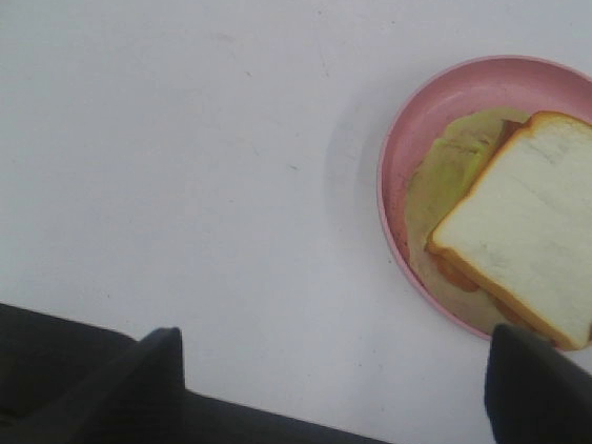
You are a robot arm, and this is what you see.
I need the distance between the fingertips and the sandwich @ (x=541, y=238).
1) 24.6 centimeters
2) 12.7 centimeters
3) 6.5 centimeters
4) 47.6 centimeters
1)
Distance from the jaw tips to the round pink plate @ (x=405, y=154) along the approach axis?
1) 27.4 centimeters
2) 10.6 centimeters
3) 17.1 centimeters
1)
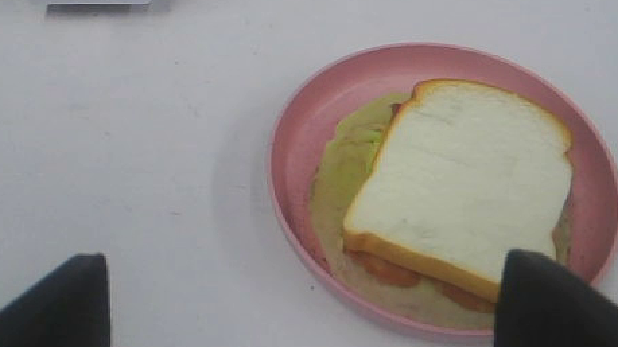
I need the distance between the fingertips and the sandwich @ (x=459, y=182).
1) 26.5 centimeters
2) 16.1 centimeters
1)
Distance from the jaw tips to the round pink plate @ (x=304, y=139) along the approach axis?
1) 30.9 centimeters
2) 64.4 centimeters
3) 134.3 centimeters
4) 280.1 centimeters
1)
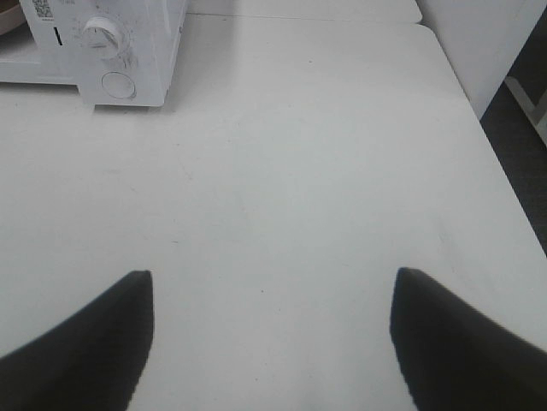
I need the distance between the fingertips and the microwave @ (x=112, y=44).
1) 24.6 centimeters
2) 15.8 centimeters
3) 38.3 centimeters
3)
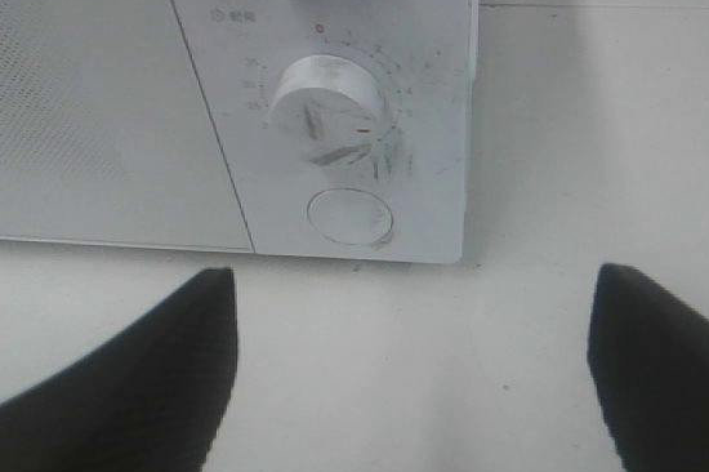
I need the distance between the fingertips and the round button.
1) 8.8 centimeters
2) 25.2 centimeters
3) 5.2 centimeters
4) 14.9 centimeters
4)
